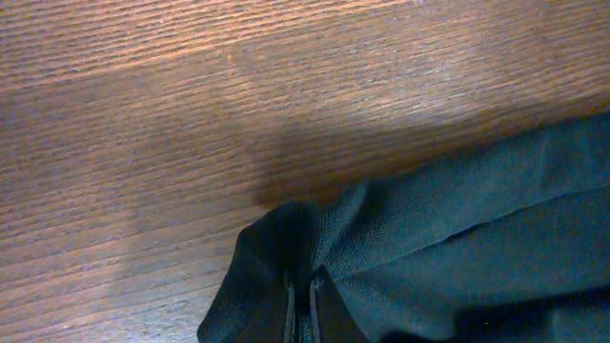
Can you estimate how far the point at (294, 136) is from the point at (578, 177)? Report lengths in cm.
It's about 14.2 centimetres.
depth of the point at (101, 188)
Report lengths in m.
The depth is 0.132 metres.
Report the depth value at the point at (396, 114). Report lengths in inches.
Its depth is about 5.7 inches.
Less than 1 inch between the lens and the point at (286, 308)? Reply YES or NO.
NO.
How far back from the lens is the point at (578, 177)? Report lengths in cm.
Looks like 15.3 centimetres.
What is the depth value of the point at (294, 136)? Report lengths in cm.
14.0 centimetres, roughly.
